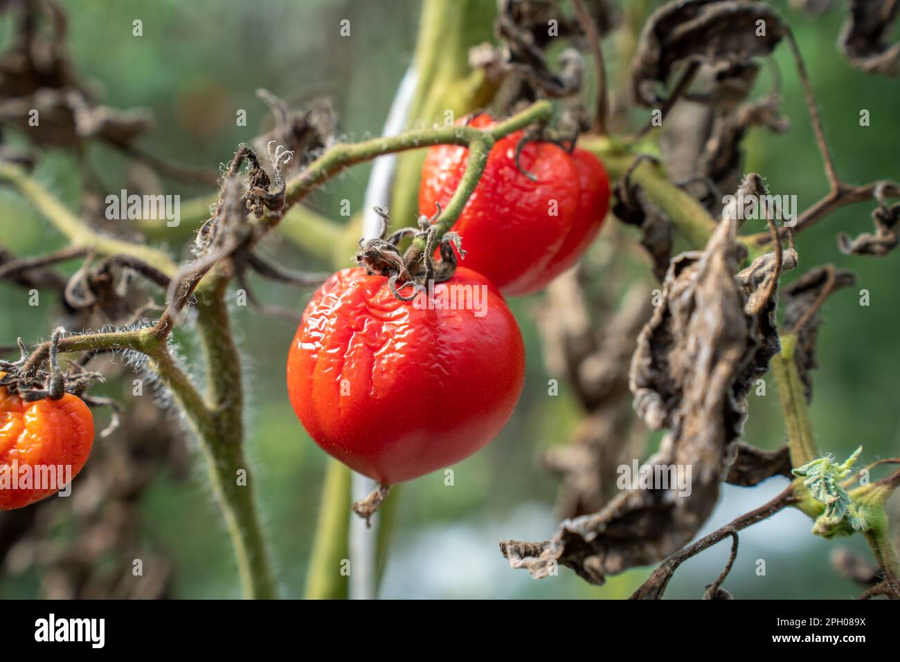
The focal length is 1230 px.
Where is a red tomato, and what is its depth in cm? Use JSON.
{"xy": [404, 373], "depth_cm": 27.4}
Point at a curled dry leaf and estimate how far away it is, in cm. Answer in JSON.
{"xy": [681, 401], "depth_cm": 26.3}
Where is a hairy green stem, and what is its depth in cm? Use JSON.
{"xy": [230, 440], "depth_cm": 31.5}
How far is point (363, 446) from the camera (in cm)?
28.0
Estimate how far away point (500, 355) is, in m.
0.281
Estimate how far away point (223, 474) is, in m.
0.318
